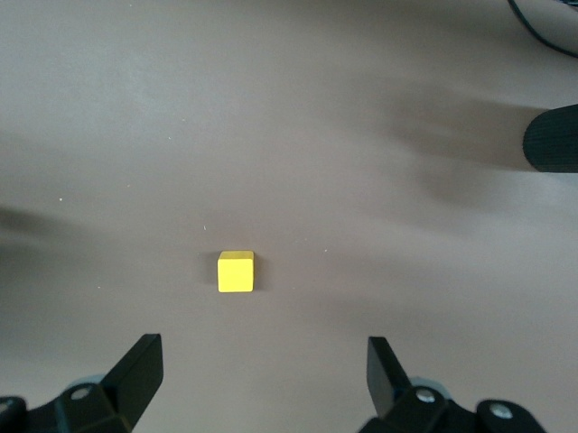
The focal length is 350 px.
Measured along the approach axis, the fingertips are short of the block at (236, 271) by 0.335m.
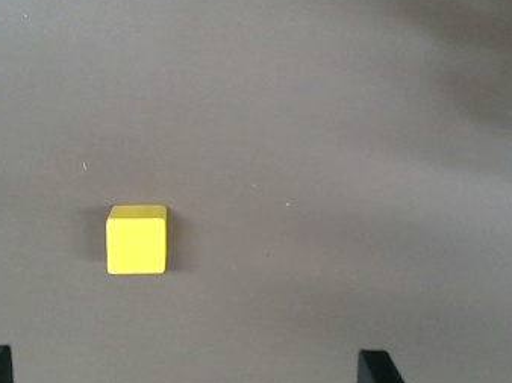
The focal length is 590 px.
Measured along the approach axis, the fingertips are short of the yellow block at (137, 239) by 0.335m.
